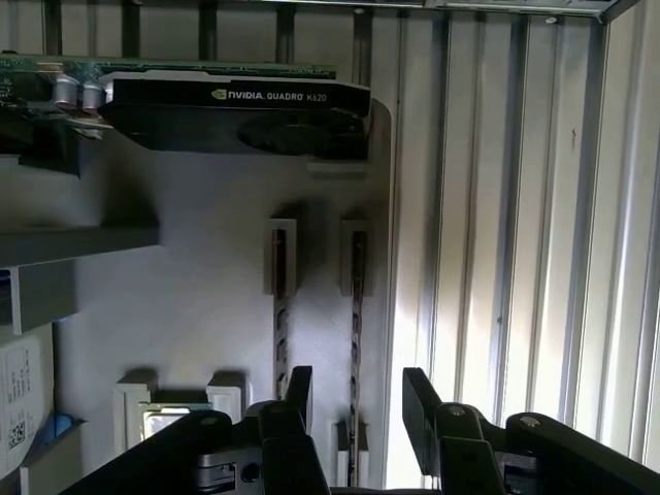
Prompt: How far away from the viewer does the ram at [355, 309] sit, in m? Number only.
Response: 0.21

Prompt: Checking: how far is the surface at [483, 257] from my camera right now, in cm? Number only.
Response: 21

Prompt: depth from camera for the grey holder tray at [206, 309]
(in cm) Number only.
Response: 21

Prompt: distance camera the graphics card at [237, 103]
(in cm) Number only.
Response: 13

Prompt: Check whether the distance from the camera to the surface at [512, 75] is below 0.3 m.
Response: yep

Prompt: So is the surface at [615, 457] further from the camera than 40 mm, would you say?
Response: yep

